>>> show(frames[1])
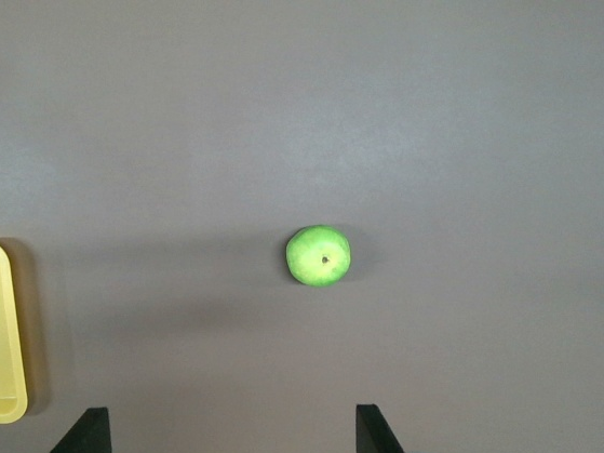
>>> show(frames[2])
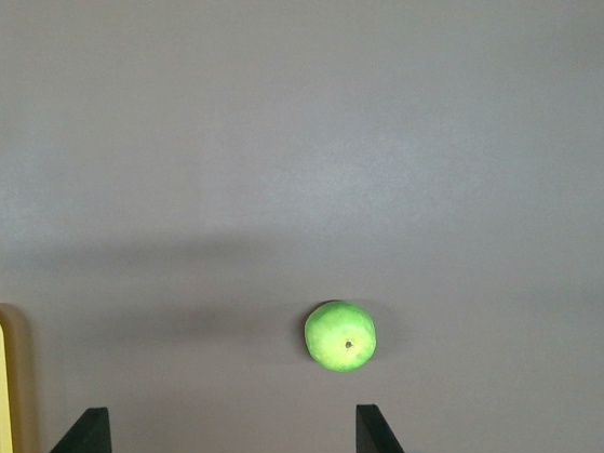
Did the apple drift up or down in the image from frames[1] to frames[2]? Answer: Down
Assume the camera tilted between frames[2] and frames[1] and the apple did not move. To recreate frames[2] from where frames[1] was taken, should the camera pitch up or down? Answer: Up
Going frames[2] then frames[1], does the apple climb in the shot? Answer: Yes
